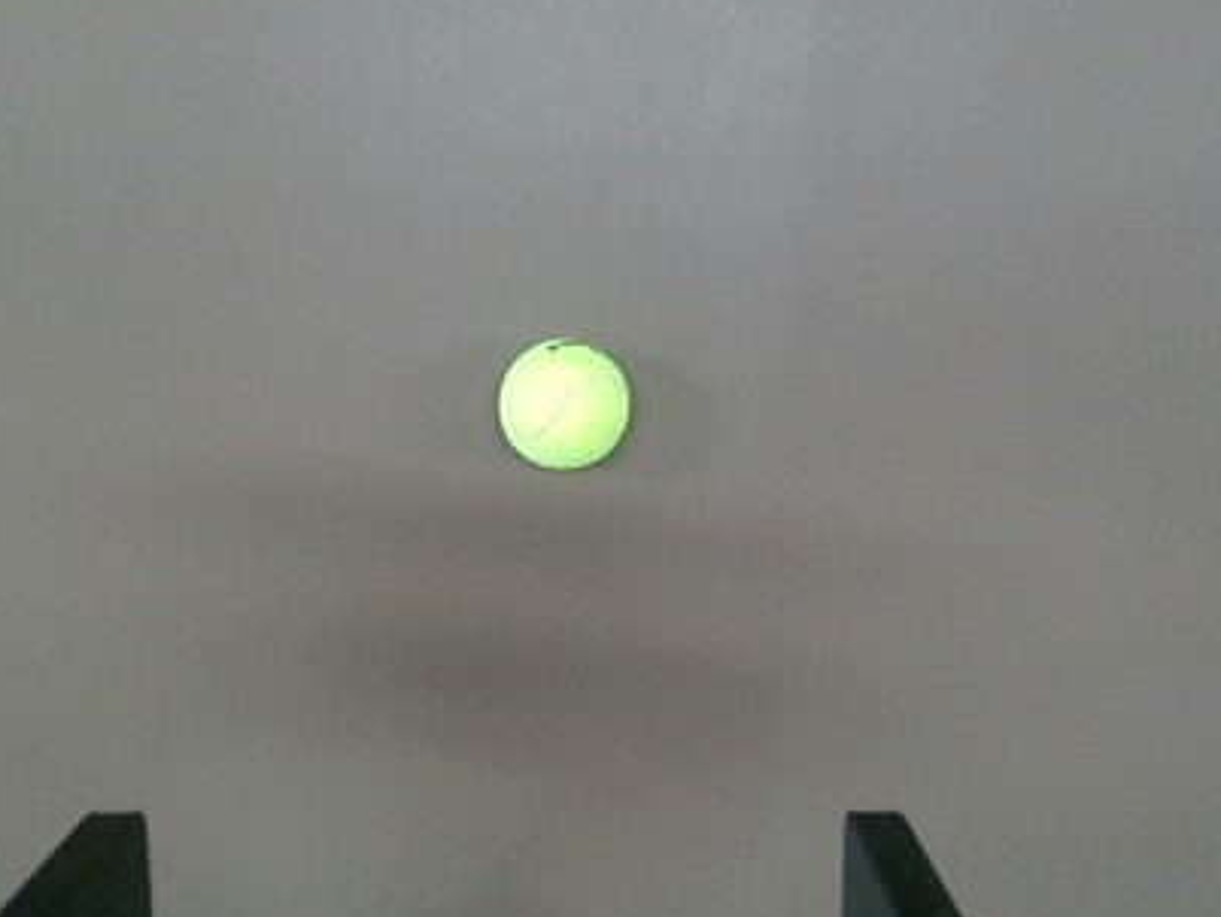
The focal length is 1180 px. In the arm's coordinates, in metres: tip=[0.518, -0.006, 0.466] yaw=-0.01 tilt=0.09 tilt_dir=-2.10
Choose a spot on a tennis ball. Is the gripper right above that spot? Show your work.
Tennis ball: at (560, 402)
Going straight down, the gripper lands at: (593, 366)
Offset right in the image ≈ -0.017 m
Offset up in the image ≈ -0.017 m
Image right, in the arm's axes = (cos(yaw), sin(yaw)) = (cos(-0.01), sin(-0.01)) = (1.000, -0.010)
Image up, in the arm's axes = (-sin(yaw), cos(yaw)) = (0.010, 1.000)
Move = offset right × image right + offset up × image up = -0.017 × (1.000, -0.010) + (-0.017) × (0.010, 1.000) = (-0.017, -0.017) m
Goal = tip + move = (0.518, -0.006) + (-0.017, -0.017) = (0.501, -0.023) m
Length of the move = √((-0.017)² + (-0.017)²) = 0.024 m
Lined up (within 0.02 m)? 0.024 ≥ 0.02, so no
